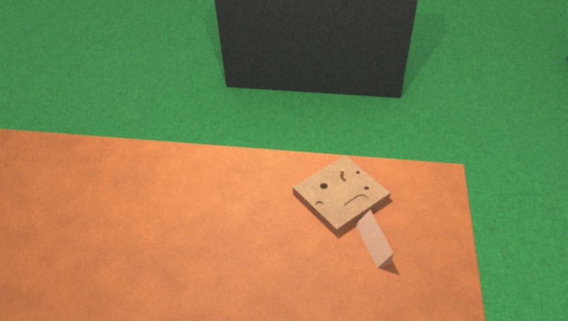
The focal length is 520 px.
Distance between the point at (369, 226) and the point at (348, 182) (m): 0.134
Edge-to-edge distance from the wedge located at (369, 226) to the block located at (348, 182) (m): 0.006
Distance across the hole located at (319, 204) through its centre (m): 0.018
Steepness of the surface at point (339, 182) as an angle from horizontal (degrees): 0
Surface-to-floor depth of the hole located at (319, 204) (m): 0.005
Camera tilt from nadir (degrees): 43
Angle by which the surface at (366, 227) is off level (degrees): 53
